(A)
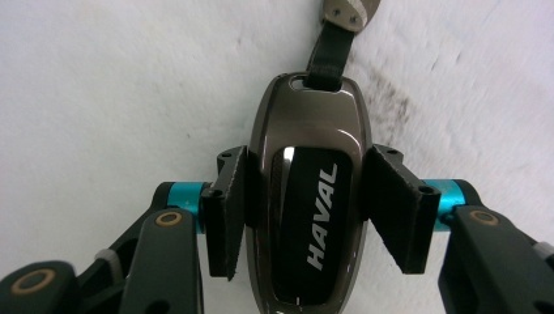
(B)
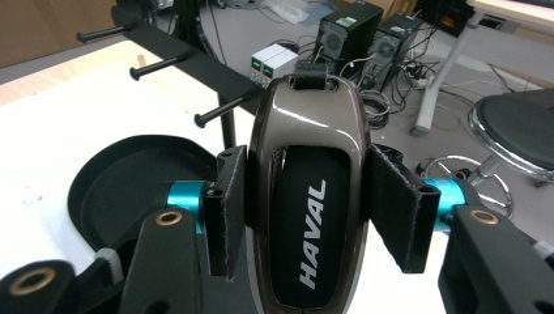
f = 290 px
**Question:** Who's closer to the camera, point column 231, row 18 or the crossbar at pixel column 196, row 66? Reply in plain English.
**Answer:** The crossbar at pixel column 196, row 66, it seems.

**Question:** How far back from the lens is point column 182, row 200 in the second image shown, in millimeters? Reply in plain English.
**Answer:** Somewhere near 77 mm.

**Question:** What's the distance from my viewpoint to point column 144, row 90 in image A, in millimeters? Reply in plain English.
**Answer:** I'd estimate 113 mm.

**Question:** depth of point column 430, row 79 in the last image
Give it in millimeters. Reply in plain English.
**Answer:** Maybe 1754 mm.

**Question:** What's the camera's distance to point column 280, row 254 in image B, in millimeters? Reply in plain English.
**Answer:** About 89 mm from the camera.

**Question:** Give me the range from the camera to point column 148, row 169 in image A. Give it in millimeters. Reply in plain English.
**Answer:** Close to 117 mm.

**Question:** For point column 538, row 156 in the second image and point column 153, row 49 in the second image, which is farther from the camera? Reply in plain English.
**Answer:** point column 538, row 156 in the second image

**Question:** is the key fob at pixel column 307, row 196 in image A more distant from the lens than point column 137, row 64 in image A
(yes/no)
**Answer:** No

